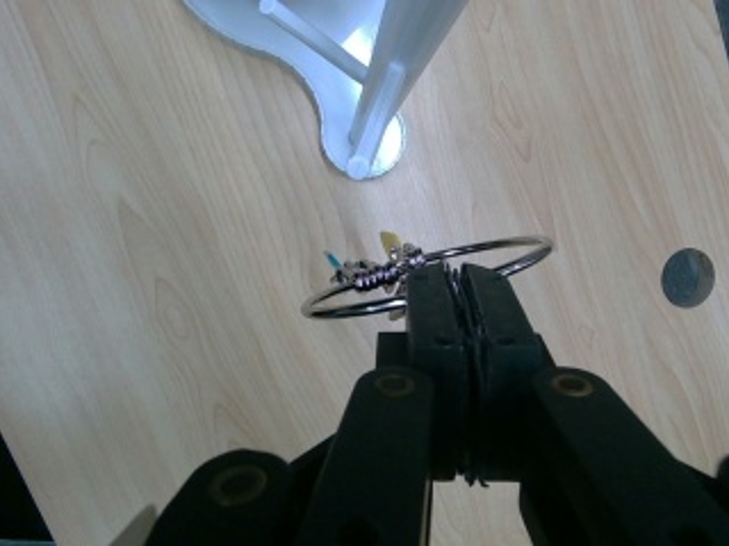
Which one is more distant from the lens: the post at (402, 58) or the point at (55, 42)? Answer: the point at (55, 42)
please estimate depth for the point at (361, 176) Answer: 0.347 m
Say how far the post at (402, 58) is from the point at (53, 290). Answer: 0.297 m
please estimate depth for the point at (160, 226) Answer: 0.346 m
